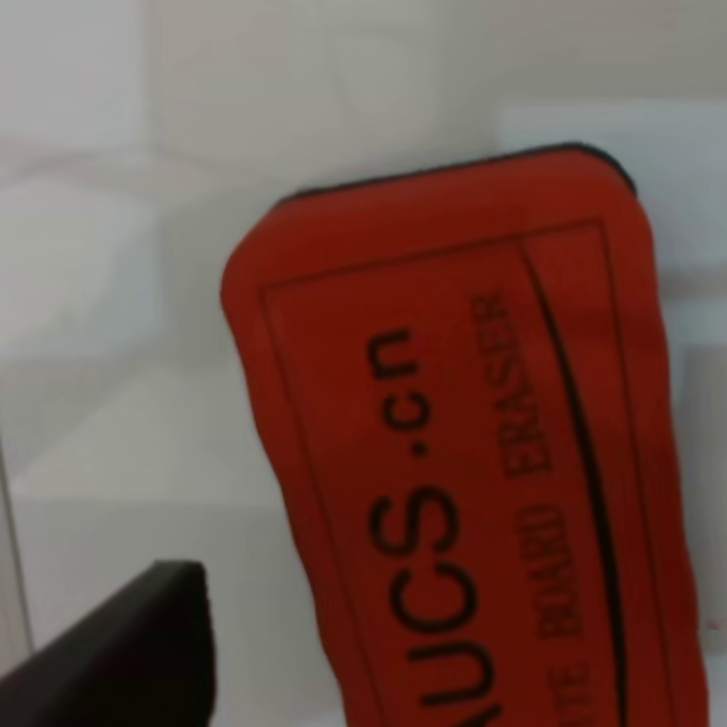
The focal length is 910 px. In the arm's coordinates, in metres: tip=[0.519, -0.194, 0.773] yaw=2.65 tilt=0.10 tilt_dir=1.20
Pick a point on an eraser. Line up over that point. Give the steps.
Eraser: pixel (456, 456)
Where the gripper would land: (514, 553)
Gap right in the picture: about -0.008 m
Gap up in the picture: about 0.015 m
Picture right, in the arm's axes = (cos(yaw), sin(yaw)) = (cos(2.65), sin(2.65)) = (-0.882, 0.472)
Picture up, in the arm's axes = (-sin(yaw), cos(yaw)) = (-0.472, -0.882)
Move = gap right * picture right + gap up * picture up = -0.008 * (-0.882, 0.472) + 0.015 * (-0.472, -0.882) = (0.000, -0.017) m
Goal = tip + move = (0.519, -0.194) + (0.000, -0.017) = (0.519, -0.211) m
Distance to move = sqrt(0.000^2 + (-0.017)^2) = 0.017 m
Lined up before moving (within 0.02 m)? 0.017 < 0.02, so yes
